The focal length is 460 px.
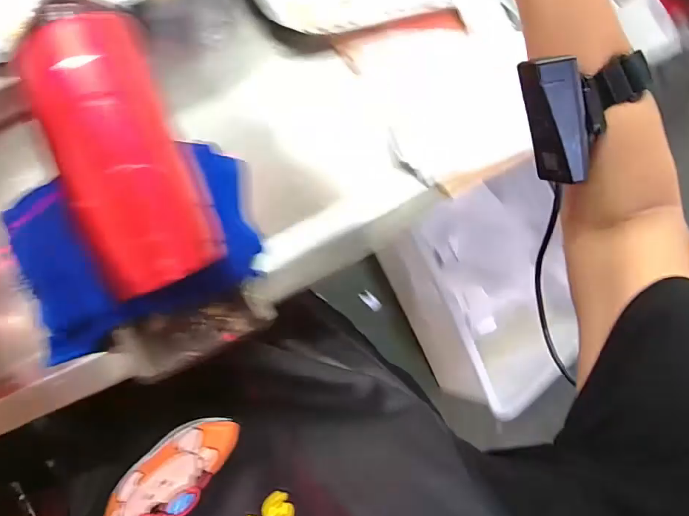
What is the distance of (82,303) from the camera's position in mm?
280

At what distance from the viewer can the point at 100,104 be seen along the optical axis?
0.716 ft

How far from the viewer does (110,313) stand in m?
0.277

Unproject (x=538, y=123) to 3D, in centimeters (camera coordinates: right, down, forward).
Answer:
(11.1, -7.0, 22.9)

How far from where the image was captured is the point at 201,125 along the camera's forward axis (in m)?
0.594

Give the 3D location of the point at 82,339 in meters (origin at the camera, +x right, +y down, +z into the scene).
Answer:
(-0.177, 0.061, 0.274)

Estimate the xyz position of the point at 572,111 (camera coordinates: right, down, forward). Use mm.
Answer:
(129, -75, 219)

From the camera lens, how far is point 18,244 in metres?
0.279

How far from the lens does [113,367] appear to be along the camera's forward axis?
0.886ft

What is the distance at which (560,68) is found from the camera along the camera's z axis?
21.1cm

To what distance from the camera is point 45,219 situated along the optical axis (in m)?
0.280

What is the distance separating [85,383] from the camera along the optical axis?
26.9 cm
